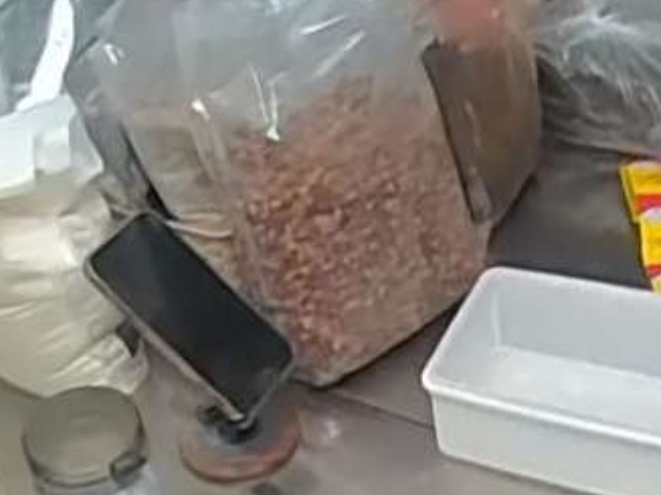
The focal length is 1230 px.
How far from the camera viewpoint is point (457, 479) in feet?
2.942

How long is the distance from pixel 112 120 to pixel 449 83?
0.279 meters

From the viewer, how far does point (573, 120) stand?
47.39 inches

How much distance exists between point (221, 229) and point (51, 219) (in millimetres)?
136

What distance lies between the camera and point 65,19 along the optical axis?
1060mm

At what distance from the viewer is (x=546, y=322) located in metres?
0.953

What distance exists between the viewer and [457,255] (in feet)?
3.305

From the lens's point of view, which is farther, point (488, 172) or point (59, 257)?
point (488, 172)

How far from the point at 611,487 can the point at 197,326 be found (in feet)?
1.475

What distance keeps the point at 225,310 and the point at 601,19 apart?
1.511 ft

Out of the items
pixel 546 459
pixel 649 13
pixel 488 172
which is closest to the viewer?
pixel 546 459

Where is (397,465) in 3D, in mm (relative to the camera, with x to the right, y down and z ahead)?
(50, 165, 928)

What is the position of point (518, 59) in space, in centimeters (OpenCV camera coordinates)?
(16.4, -16.4, 107.3)

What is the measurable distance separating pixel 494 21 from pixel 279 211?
0.324m

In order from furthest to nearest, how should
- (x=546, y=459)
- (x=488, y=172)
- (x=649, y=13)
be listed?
(x=649, y=13), (x=488, y=172), (x=546, y=459)

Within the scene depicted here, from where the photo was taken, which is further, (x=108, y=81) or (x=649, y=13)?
(x=649, y=13)

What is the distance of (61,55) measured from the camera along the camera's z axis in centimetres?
107.6

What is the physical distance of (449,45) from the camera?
1.052m

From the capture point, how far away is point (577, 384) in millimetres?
922

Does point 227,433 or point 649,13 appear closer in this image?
point 227,433

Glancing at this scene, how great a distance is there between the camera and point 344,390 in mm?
972

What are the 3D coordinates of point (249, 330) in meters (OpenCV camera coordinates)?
(-0.079, 0.081, 1.193)

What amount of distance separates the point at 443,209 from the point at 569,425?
22.0 cm
